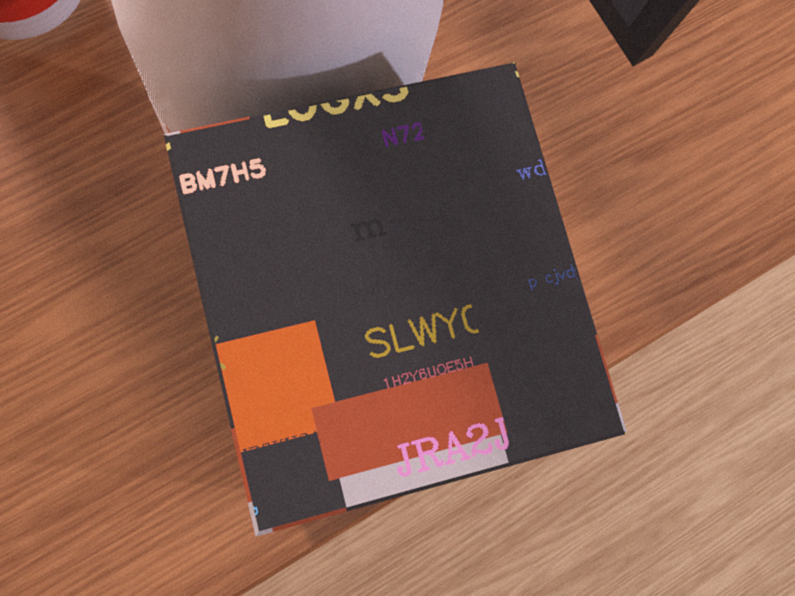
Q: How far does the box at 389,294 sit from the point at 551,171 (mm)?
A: It's about 249 mm.
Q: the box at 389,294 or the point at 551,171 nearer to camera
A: I'd say the box at 389,294.
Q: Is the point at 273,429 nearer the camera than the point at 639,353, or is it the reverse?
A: The nearer one is the point at 273,429.
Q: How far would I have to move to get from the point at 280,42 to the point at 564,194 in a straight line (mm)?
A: Around 245 mm, point to point.
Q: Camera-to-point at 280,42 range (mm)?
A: About 169 mm.
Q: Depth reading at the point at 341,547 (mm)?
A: It's roughly 1178 mm from the lens.
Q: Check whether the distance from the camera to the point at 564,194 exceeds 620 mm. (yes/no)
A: no
